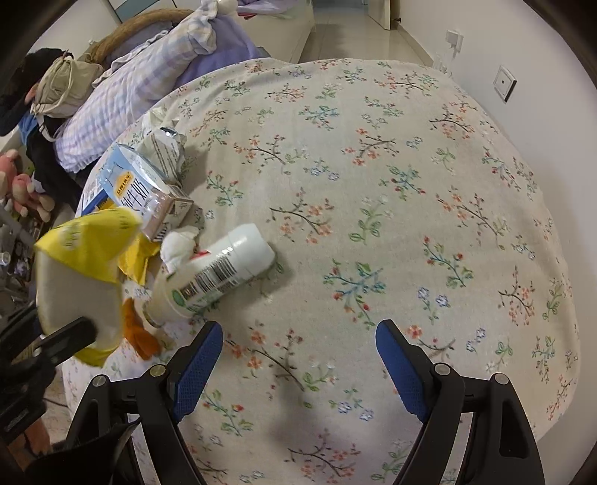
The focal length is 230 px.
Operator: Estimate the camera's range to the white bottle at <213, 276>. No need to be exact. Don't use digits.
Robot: Sixteen centimetres.
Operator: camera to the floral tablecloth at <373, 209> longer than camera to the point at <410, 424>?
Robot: Yes.
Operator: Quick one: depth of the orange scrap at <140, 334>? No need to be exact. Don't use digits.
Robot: Seventeen centimetres.
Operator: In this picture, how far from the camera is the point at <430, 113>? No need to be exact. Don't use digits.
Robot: Twenty centimetres.
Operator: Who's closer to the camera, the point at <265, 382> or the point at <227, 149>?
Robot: The point at <265, 382>.
